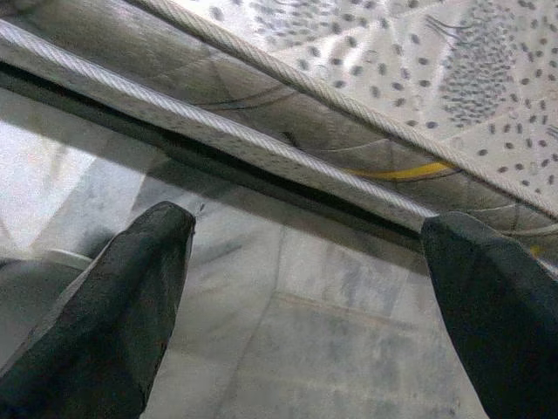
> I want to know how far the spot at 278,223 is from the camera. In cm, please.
67.8 centimeters.
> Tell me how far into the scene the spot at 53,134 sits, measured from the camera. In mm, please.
541 millimeters.
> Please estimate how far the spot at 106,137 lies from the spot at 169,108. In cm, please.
35.0 centimeters.
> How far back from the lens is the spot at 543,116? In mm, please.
299 millimeters.
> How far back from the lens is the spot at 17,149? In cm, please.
52.8 centimeters.
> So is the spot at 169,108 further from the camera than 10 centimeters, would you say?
Yes.
